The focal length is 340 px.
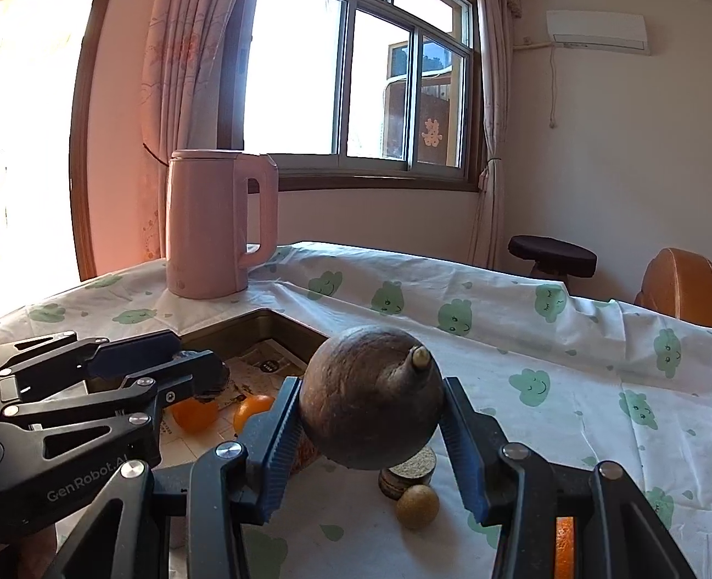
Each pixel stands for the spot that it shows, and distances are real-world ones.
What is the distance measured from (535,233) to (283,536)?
8.478ft

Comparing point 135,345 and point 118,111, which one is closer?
point 135,345

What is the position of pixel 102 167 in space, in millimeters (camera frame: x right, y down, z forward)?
(-823, -397, 812)

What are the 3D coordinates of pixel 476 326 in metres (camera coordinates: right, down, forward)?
(0.144, 0.044, 0.386)

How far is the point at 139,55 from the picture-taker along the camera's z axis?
2.394 feet

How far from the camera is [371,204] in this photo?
1657 millimetres

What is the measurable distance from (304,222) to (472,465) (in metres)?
1.434

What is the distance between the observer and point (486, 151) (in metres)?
2.114

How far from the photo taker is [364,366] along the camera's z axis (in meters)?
0.095

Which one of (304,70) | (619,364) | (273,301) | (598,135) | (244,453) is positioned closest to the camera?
(244,453)

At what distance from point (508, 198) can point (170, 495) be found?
270.4 cm

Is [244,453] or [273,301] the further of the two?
[273,301]

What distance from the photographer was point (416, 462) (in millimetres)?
180

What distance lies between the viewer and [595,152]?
1.778m

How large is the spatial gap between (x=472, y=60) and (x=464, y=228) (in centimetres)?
127.3

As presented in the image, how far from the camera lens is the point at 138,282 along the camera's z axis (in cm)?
47.2

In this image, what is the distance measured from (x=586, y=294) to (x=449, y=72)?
6.119 feet

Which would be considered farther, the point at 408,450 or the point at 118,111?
the point at 118,111

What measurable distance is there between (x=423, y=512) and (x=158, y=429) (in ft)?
0.455

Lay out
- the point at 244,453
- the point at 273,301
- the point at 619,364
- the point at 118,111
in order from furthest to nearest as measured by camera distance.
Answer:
the point at 118,111, the point at 273,301, the point at 619,364, the point at 244,453

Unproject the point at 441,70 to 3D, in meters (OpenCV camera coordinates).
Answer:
(0.560, -1.482, 1.876)

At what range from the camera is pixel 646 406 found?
235 millimetres

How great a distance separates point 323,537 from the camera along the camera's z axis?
153 millimetres
